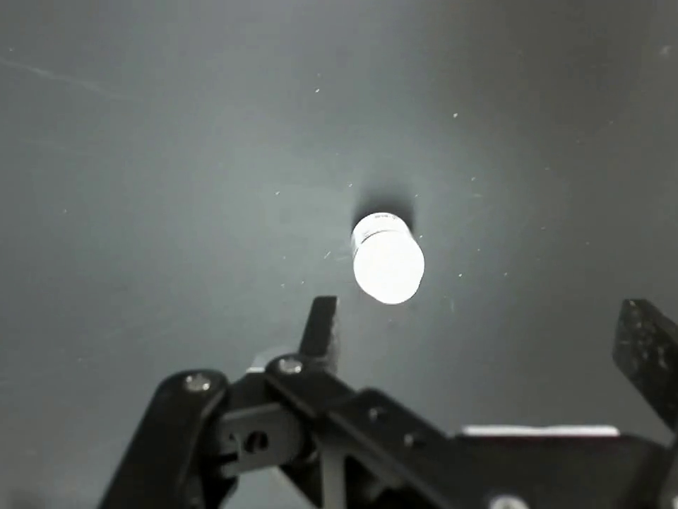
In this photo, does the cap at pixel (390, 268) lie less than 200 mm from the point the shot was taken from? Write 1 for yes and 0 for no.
0

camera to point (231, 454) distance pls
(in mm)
114 mm

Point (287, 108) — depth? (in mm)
446 mm

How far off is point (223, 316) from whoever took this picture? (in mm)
505 mm

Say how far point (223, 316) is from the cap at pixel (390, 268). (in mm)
189 mm

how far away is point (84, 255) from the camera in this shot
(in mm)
484 mm

